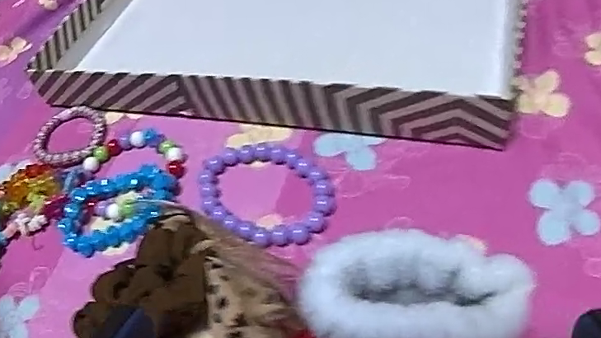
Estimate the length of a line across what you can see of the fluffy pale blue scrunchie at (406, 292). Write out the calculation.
True size ≈ 7.9 cm
Edge pixels: (301, 280), (525, 328)
Size in pixels = √((525 − 301)² + (328 − 280)²) = 229 px
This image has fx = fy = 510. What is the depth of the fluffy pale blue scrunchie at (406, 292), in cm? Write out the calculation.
Depth = focal length × true size / size in pixels = 510 × 7.9 / 229 = 17.6 cm
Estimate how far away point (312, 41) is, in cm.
33.0
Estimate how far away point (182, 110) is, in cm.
29.4
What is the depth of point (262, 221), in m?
0.247
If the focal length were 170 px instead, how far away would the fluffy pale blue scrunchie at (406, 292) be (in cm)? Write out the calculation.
Depth = focal length × true size / size in pixels = 170 × 7.9 / 229 = 5.9 cm
